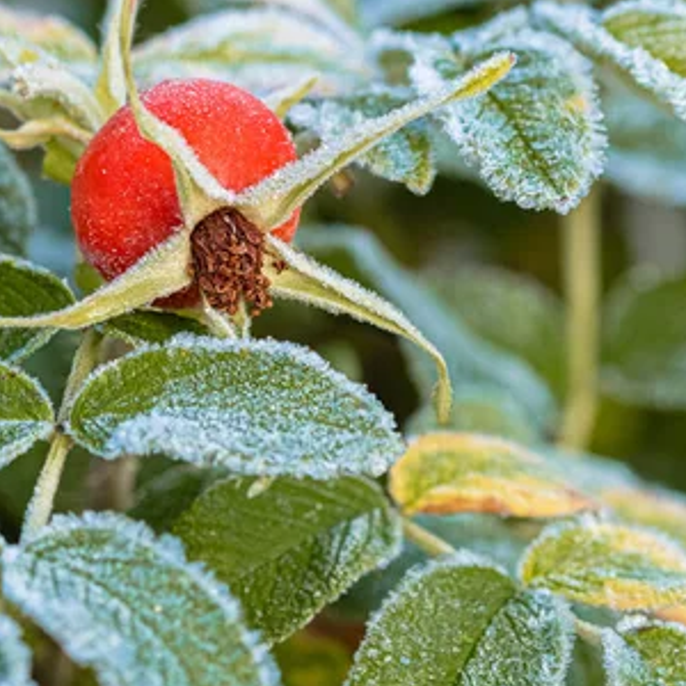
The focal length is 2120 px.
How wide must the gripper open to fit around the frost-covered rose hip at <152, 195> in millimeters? ~22 mm
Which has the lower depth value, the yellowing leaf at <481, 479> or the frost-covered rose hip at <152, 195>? The frost-covered rose hip
